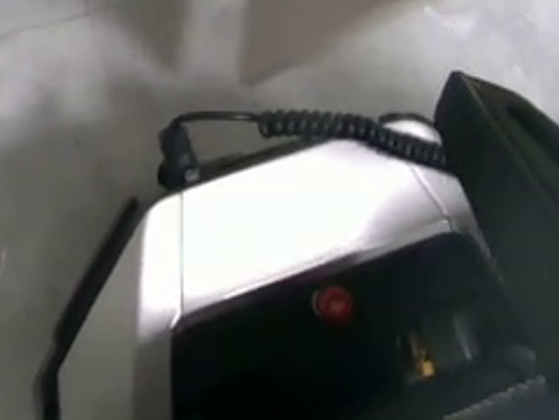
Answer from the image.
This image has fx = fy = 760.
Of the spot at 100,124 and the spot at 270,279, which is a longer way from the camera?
spot at 100,124
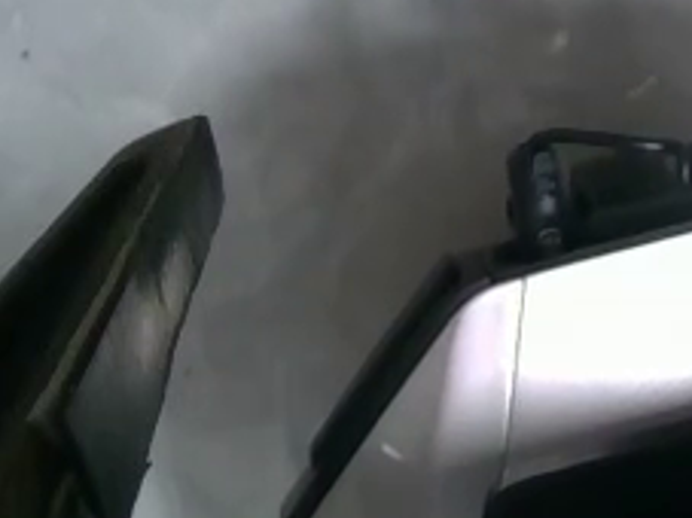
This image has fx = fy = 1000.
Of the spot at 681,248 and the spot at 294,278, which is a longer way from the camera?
spot at 294,278
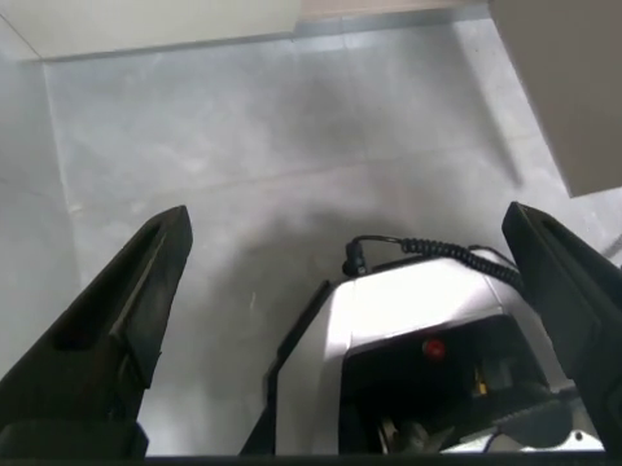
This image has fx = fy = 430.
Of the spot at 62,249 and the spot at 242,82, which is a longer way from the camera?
spot at 242,82
